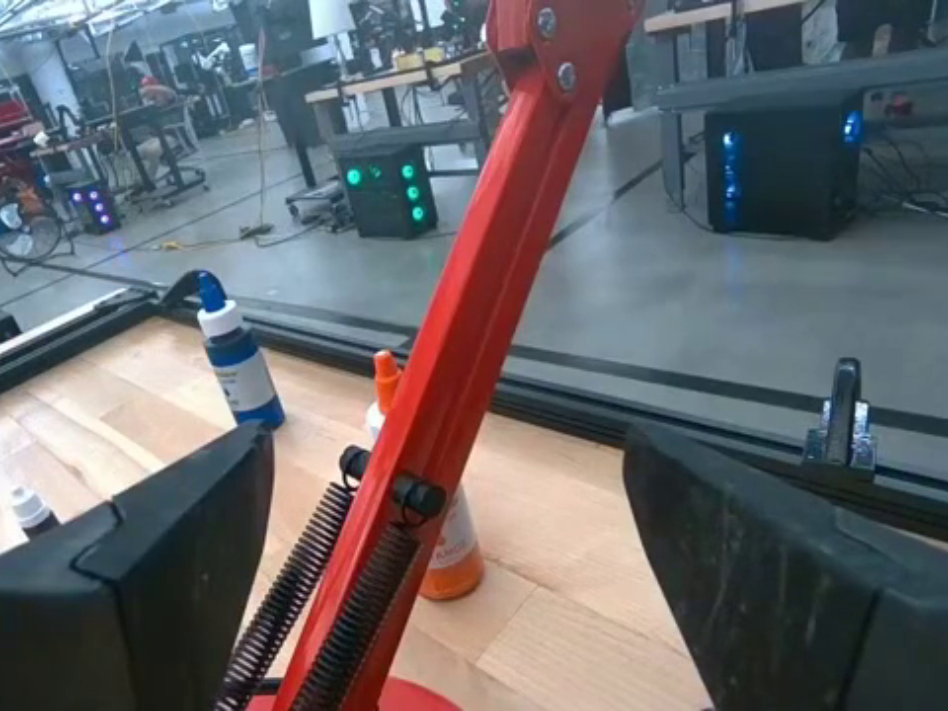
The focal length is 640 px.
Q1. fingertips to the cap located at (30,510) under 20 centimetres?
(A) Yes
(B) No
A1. B

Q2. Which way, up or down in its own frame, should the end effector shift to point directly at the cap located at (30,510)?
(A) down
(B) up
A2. A

